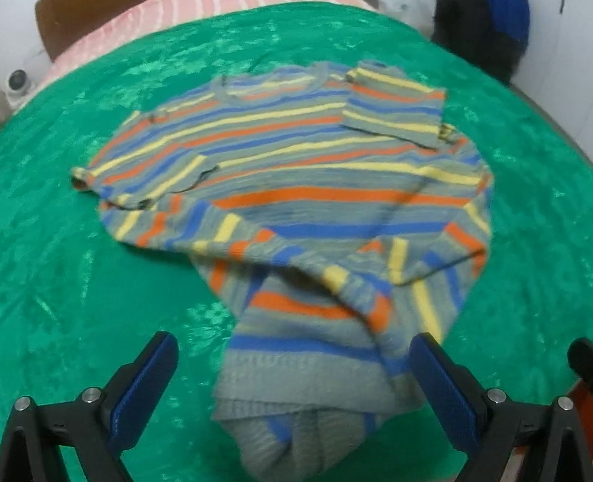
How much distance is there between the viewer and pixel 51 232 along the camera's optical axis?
0.226 meters

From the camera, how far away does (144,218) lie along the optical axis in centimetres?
19.6

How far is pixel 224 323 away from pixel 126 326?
76 millimetres

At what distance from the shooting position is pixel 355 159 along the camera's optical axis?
23.8 cm

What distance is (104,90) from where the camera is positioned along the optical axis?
0.434 m

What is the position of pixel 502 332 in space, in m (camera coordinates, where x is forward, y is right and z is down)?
(0.155, 0.148, 0.063)

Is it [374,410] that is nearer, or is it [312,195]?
[374,410]

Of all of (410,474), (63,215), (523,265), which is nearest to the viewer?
(410,474)

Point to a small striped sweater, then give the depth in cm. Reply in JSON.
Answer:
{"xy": [295, 199], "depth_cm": 19.9}

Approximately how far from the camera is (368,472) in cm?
11.8

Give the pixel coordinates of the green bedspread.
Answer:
(43, 249)

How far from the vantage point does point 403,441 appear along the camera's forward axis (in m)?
0.126

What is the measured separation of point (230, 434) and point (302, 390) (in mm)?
56

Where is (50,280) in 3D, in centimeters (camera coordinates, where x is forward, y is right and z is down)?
(19.3, -23.4, 3.4)

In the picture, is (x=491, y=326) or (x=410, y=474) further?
(x=491, y=326)

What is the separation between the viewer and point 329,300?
0.140 meters

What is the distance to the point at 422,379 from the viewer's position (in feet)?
0.307

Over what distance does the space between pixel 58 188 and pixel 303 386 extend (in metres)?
0.371

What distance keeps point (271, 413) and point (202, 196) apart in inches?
6.35
